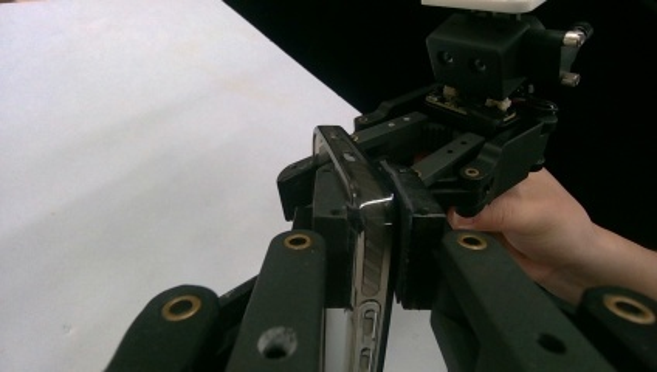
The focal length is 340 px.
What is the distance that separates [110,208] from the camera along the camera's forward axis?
0.229m

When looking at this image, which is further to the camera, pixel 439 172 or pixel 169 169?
pixel 169 169

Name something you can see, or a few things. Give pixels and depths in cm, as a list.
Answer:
- phone [364, 233]: 8.0 cm

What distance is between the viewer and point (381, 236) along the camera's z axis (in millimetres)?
82

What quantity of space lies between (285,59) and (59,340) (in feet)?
1.301

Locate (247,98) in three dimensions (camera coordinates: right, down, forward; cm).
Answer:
(-8.9, -9.7, 37.3)

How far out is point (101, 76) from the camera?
0.952ft

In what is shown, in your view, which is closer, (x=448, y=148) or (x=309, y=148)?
(x=448, y=148)

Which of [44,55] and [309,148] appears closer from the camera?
[44,55]

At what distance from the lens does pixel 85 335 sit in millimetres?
181

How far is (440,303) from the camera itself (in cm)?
7.9

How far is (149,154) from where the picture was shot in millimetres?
269

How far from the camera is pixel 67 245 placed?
20.2 centimetres

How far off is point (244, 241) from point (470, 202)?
0.591 feet

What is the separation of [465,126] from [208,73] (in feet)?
0.955

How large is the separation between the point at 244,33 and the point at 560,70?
1.294ft

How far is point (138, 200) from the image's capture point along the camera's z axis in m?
0.242

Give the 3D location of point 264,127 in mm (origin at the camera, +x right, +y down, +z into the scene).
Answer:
(-67, -61, 358)
